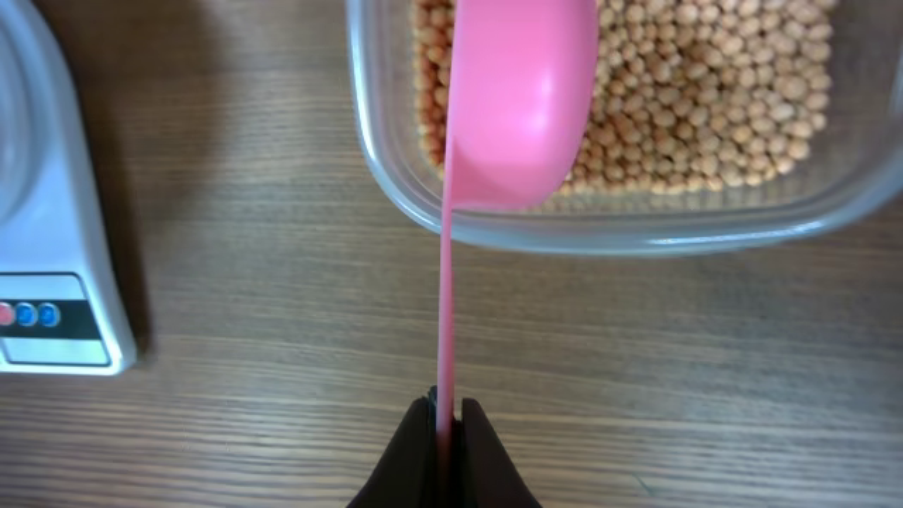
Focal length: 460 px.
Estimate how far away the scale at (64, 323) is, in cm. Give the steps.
Physical size ~ 15.8 cm
Edge pixels: (67, 72), (67, 373)
Apparent size = 373 - 72 = 301 px
Distance from the camera = focal length * physical size / apparent size = 460 * 15.8 / 301 = 24.1 cm
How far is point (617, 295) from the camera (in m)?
0.213
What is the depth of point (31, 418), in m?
0.280
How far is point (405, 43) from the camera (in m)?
0.152
